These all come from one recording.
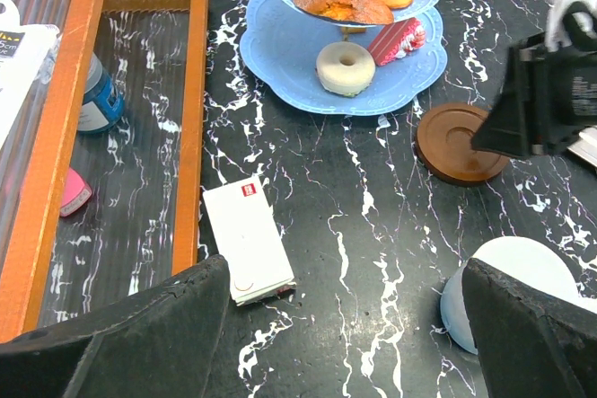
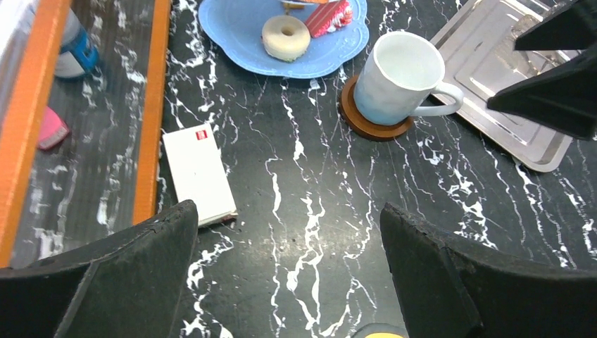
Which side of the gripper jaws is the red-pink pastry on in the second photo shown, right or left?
Left
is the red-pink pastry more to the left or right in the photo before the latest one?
Right
